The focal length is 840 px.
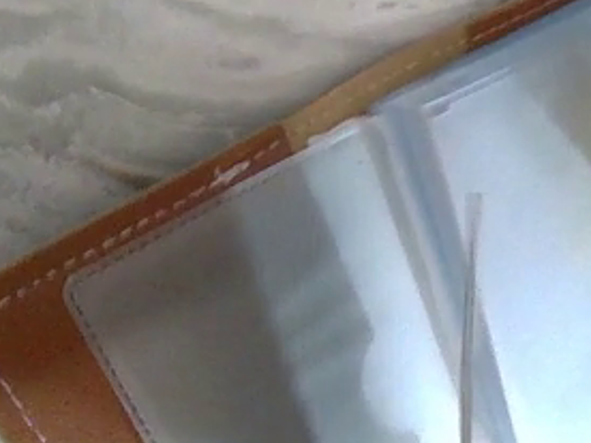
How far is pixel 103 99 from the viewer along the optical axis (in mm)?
137

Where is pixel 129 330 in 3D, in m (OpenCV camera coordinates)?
(-0.026, 0.018, 0.138)

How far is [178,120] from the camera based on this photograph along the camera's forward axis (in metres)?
0.141

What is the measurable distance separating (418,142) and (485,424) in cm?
6.1

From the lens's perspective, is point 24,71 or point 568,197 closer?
point 24,71

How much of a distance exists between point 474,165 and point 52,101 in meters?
0.070

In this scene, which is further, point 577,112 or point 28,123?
point 577,112

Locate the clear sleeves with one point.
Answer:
(566, 277)

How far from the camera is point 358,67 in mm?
152

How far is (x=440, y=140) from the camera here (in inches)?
5.84

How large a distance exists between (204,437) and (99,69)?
0.204 feet

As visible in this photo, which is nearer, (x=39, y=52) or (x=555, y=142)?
(x=39, y=52)

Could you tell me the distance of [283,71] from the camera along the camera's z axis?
0.147 metres

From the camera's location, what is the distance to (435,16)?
15.7 centimetres

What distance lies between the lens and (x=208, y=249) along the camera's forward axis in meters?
0.142

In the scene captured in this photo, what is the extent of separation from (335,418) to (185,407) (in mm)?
28

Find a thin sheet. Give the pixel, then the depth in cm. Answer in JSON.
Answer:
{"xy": [470, 384], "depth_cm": 16.3}

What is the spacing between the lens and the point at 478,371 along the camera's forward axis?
16.2 centimetres

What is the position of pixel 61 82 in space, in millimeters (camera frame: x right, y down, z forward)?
(-34, -20, 134)
